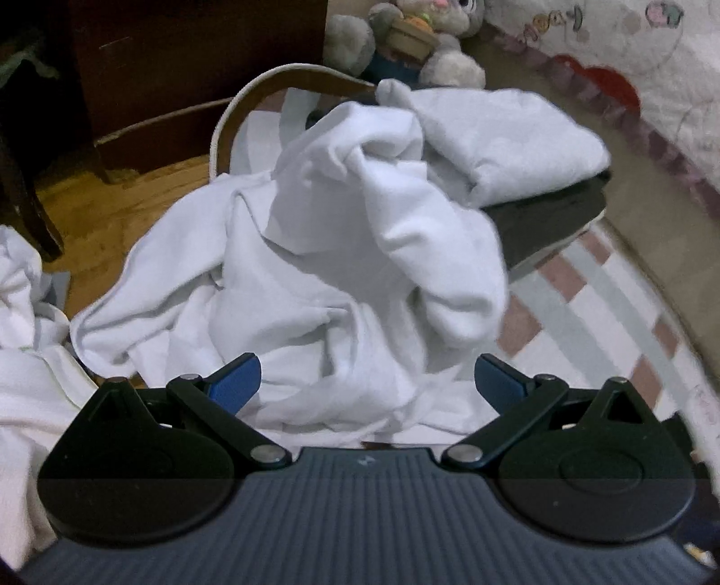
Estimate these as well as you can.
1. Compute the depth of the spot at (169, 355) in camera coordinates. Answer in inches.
7.7 inches.
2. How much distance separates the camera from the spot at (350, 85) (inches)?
18.5 inches.
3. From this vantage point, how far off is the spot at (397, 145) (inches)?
7.2 inches.
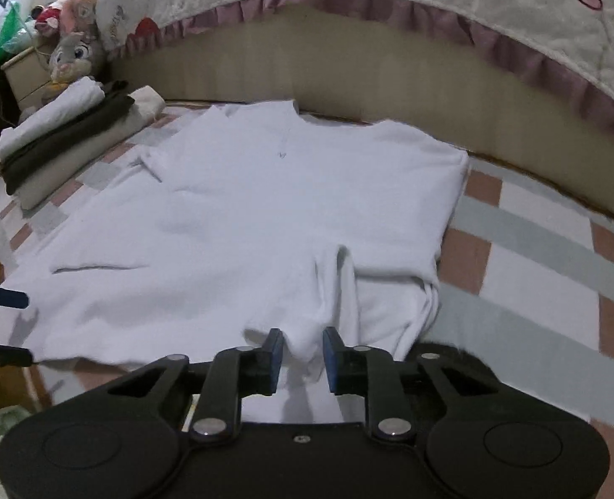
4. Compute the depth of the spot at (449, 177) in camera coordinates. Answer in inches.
12.2 inches.
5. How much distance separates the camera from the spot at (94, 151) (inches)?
19.9 inches.
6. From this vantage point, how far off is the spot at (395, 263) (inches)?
9.3 inches.
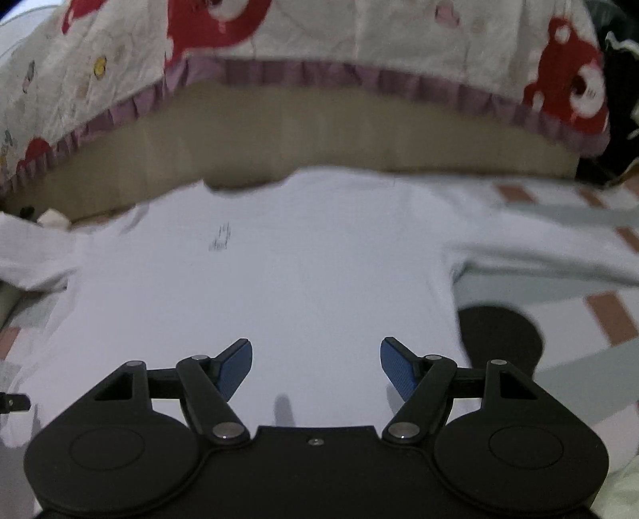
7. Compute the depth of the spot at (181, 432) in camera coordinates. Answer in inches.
2.1 inches.
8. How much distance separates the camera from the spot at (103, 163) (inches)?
18.0 inches.
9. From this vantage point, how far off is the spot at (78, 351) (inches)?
9.2 inches.
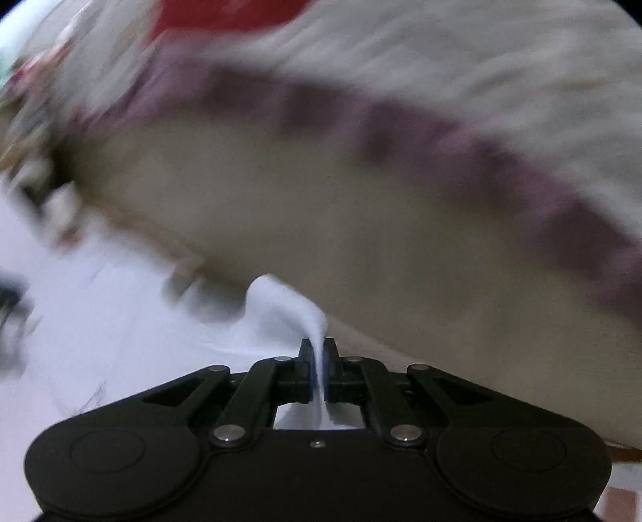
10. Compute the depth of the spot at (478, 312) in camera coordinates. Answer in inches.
6.7 inches.
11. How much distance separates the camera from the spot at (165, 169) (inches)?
11.7 inches.
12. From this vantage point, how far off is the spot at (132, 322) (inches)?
8.9 inches.
